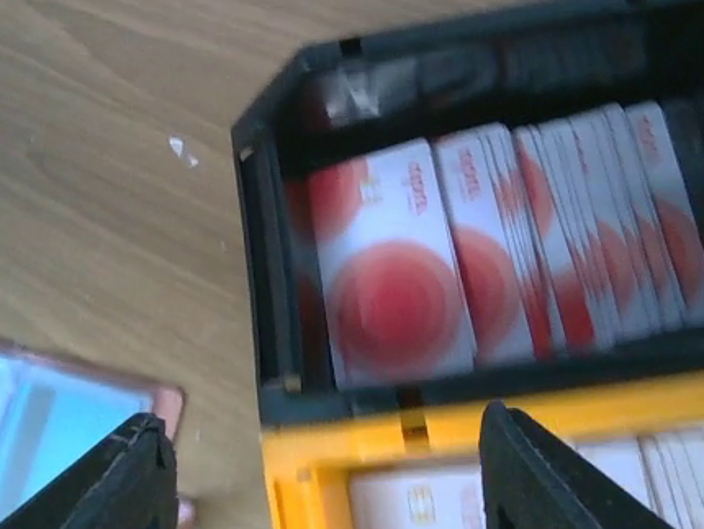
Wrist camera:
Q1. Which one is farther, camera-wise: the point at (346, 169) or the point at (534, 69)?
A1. point at (346, 169)

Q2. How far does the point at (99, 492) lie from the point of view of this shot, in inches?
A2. 2.7

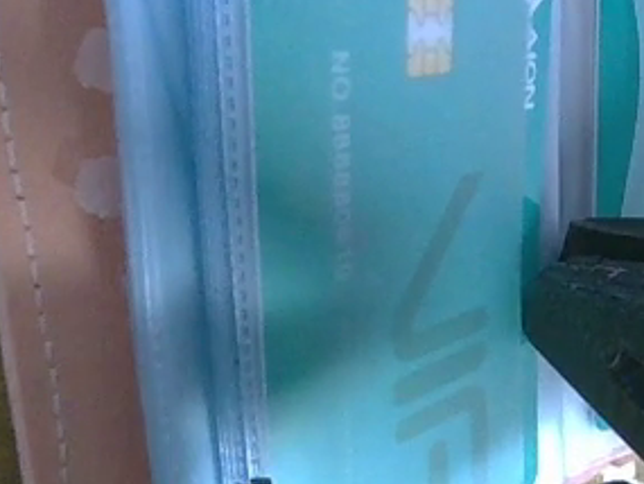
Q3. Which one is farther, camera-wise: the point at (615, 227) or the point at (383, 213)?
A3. point at (615, 227)

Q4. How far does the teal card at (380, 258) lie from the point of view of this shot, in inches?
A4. 4.4

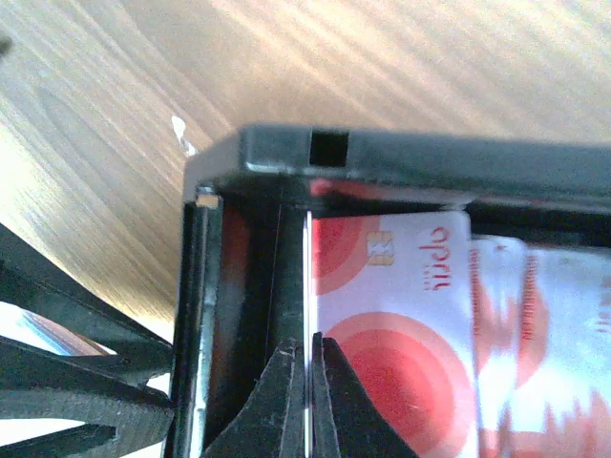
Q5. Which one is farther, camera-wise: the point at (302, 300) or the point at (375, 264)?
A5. point at (302, 300)

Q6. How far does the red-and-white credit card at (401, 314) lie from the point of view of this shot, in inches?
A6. 4.6

